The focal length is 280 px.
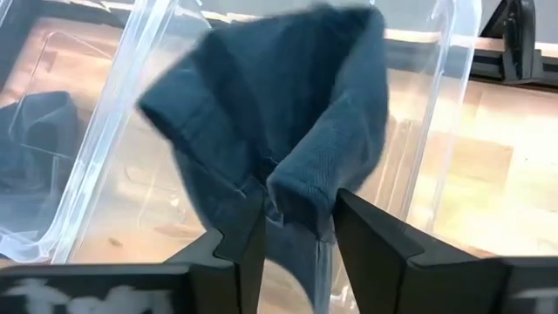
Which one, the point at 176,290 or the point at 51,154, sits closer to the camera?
the point at 176,290

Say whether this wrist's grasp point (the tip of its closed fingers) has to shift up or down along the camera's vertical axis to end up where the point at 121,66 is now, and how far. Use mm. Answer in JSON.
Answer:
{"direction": "up", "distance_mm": 76}

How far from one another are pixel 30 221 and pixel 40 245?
268 millimetres

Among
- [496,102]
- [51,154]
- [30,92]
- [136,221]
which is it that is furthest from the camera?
[30,92]

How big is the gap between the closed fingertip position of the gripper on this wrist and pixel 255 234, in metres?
0.036

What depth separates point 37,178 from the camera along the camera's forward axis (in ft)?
1.302

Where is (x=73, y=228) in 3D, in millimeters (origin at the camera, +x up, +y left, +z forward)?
(-45, 124, 170)

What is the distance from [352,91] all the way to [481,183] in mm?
188

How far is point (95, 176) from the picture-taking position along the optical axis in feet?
0.571

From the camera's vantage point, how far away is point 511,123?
0.758 feet

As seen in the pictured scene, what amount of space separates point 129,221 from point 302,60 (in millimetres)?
306

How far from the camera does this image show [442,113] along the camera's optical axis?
249 millimetres

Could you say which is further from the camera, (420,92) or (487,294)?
(420,92)

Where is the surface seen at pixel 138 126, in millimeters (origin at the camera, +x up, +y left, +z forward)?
(36, 182, 369)

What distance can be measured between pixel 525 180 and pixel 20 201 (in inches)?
22.60

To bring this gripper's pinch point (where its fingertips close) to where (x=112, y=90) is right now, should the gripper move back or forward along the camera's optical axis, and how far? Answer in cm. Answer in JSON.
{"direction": "forward", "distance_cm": 7.4}

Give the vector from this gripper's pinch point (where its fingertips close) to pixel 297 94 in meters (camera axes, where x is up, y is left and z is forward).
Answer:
(0.048, 0.000, 0.032)

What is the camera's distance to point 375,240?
7.1cm

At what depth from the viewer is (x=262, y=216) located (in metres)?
0.089

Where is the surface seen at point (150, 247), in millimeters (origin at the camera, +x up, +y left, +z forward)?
(-106, 145, 322)

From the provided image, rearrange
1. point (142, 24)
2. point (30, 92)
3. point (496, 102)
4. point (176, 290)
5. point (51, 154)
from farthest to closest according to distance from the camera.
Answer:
point (30, 92) > point (51, 154) > point (496, 102) > point (142, 24) > point (176, 290)

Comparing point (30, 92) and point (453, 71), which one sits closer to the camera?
point (453, 71)

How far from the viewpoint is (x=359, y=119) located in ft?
0.352

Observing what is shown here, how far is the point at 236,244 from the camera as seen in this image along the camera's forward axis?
65 mm

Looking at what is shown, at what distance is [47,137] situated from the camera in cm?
41.1

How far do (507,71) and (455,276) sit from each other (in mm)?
254

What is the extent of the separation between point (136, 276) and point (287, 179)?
6.6cm
